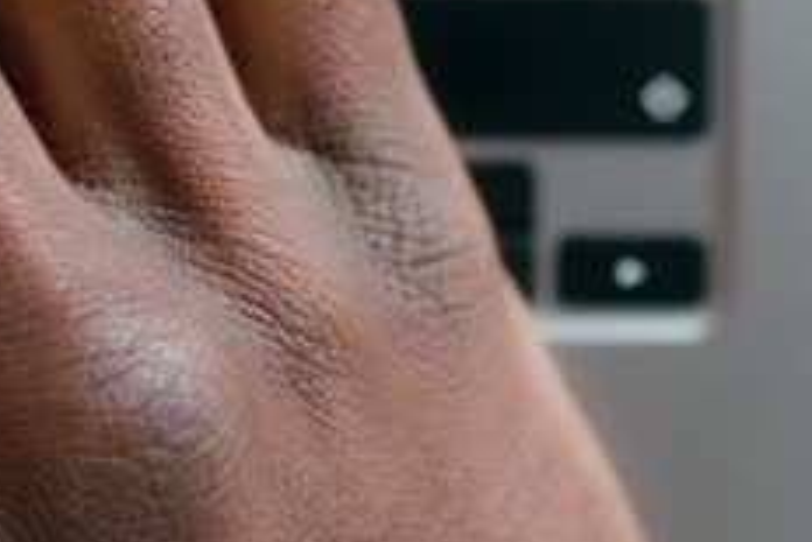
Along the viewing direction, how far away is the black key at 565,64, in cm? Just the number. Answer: 37.7
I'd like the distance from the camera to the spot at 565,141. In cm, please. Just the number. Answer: 37.7
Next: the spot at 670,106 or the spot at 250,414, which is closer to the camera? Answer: spot at 250,414
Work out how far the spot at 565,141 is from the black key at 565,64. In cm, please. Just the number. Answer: 0.8
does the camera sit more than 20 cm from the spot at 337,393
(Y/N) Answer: Y.
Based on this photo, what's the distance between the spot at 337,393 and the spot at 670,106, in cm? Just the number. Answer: 6.3
